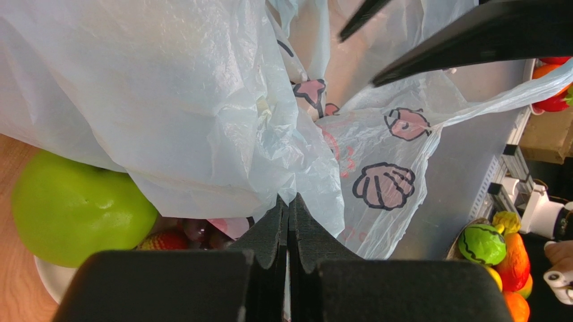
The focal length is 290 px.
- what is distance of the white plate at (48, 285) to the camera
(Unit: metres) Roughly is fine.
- Its depth is about 0.21 metres.
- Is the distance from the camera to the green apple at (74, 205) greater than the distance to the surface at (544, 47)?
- yes
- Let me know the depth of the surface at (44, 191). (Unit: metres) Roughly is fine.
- The surface at (44, 191) sits about 0.16 metres away.
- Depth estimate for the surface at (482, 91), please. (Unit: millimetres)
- The depth is 590 millimetres.
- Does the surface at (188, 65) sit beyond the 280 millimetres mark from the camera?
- no
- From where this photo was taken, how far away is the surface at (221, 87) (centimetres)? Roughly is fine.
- Looks like 13 centimetres.
